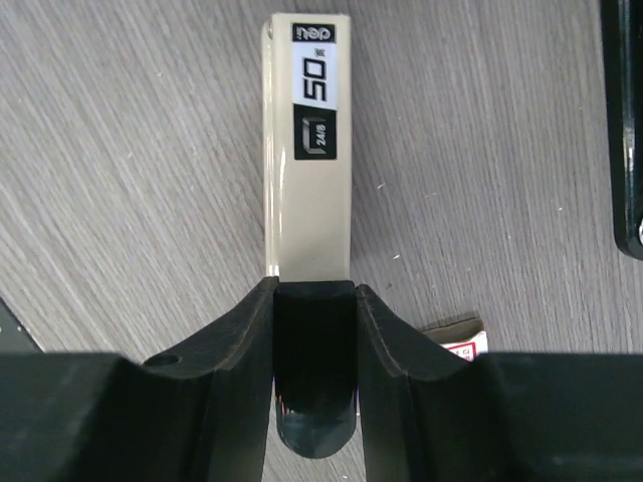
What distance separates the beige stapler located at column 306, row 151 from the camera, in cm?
It's 12 centimeters away.
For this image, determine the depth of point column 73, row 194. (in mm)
It's roughly 159 millimeters from the lens.
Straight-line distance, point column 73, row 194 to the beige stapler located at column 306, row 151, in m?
Looks like 0.10 meters.
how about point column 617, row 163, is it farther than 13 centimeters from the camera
yes
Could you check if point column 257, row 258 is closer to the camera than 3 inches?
no
